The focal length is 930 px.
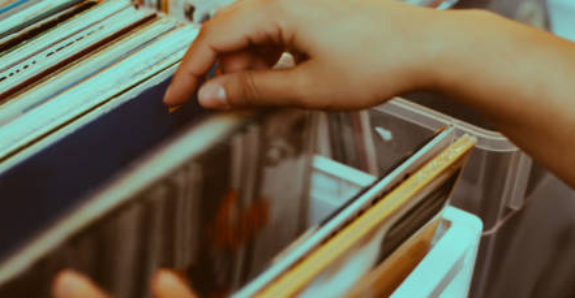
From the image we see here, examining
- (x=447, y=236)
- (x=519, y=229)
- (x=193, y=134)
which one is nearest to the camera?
(x=193, y=134)

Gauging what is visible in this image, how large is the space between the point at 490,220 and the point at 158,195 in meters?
0.36

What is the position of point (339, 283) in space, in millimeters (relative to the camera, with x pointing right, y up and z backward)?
(30, -77, -525)

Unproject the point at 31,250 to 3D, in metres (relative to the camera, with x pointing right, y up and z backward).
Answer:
(-0.12, -0.05, -0.44)

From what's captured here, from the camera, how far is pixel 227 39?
2.08 feet

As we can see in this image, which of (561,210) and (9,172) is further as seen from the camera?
(561,210)

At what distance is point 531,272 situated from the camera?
0.95 m

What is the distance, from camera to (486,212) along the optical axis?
2.46ft

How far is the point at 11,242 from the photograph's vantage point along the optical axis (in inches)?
21.5

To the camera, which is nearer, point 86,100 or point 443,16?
point 86,100

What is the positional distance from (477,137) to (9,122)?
1.16 feet

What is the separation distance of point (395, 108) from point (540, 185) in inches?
8.1

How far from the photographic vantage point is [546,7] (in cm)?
106

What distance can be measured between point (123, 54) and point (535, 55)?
0.30 meters

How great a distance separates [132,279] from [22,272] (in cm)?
7

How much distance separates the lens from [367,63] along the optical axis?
2.17 ft

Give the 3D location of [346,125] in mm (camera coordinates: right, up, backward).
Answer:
(44, 17, -698)

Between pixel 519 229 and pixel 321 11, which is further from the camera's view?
pixel 519 229

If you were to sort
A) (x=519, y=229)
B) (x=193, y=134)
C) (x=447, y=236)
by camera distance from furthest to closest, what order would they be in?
(x=519, y=229), (x=447, y=236), (x=193, y=134)

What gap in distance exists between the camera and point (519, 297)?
0.95m

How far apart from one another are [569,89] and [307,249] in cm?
30

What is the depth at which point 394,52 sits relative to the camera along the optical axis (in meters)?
0.67

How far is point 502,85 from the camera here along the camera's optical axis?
0.70 m
